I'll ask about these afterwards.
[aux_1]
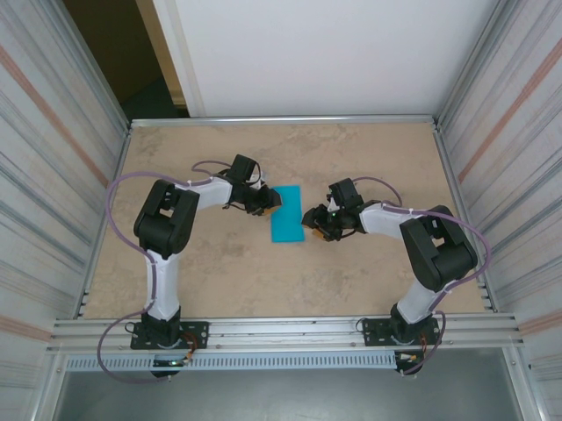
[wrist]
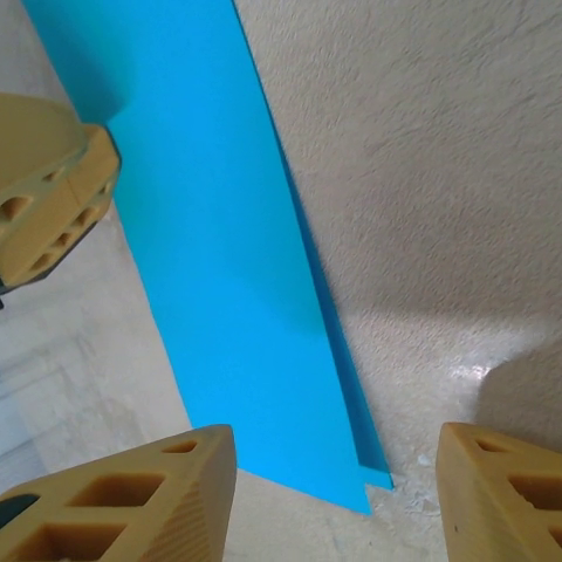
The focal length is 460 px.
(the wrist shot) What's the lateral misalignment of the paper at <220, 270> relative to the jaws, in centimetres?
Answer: left: 3.6
